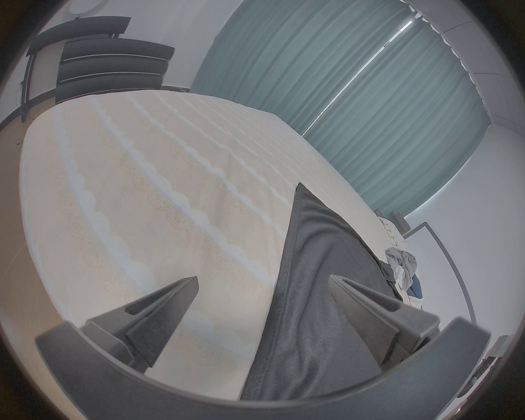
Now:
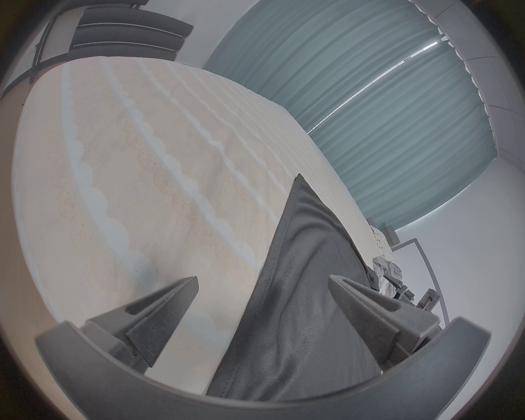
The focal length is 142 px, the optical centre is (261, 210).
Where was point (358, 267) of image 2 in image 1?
[370, 263]
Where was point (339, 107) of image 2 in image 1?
[329, 104]
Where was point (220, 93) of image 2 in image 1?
[212, 114]
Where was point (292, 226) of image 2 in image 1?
[299, 237]
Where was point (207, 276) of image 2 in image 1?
[227, 298]
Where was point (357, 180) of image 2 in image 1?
[359, 173]
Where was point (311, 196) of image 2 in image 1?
[314, 202]
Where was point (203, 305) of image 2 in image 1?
[228, 324]
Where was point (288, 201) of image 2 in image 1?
[292, 213]
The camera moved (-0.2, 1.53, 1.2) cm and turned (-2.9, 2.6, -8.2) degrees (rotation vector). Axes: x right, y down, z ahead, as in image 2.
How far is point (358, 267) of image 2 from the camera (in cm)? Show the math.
Match in image 1: (370, 263)
Lens distortion: too large to triangulate
Estimated depth: about 36.1 cm
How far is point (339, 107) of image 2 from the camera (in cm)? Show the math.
Match in image 1: (329, 104)
Lens distortion: too large to triangulate
Estimated depth: about 112.5 cm
